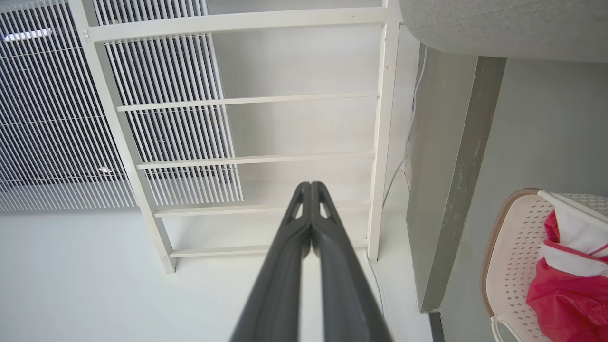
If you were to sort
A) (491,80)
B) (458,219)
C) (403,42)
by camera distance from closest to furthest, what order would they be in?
(491,80), (458,219), (403,42)

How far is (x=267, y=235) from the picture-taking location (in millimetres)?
993

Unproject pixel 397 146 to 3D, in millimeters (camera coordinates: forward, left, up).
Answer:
(1018, -407, 99)

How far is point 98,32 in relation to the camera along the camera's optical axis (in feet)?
1.995

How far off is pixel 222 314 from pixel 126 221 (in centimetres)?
63.3

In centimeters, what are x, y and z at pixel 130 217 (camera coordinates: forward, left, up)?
(107.8, 82.4, -23.2)

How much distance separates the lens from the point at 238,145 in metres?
1.021

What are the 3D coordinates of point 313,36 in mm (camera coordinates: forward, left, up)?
(860, -33, 493)

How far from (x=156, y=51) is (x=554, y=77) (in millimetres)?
1023

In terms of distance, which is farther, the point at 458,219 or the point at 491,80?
the point at 458,219

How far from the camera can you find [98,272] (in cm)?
98.4

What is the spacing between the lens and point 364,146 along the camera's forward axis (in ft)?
3.381

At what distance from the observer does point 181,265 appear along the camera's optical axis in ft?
3.265

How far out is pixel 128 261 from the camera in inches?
39.43

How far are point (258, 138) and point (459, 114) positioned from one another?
732mm

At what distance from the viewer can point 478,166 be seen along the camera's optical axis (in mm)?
640

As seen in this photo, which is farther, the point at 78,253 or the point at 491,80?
the point at 78,253

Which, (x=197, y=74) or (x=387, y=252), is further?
(x=387, y=252)

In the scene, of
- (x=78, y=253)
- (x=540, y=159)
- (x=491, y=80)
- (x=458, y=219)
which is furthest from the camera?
(x=78, y=253)

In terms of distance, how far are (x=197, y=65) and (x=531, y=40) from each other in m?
0.817

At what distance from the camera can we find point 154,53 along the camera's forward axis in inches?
28.08

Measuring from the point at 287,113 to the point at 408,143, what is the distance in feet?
1.686

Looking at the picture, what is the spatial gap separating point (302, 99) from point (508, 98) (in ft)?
1.706
